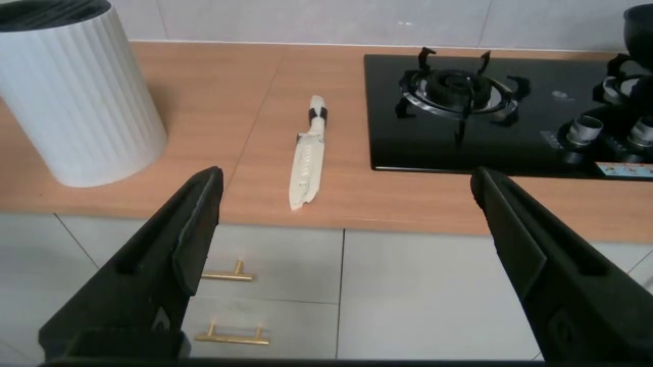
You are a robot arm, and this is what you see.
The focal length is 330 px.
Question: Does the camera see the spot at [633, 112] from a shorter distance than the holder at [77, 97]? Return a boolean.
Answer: false

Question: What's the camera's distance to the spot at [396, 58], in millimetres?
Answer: roughly 752 millimetres

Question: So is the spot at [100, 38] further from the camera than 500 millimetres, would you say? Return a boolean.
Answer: false

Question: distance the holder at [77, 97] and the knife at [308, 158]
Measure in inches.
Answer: roughly 10.8 inches

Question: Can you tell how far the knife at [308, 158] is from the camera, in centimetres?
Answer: roughly 45.8 centimetres

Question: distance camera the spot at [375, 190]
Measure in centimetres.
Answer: roughly 43.5 centimetres

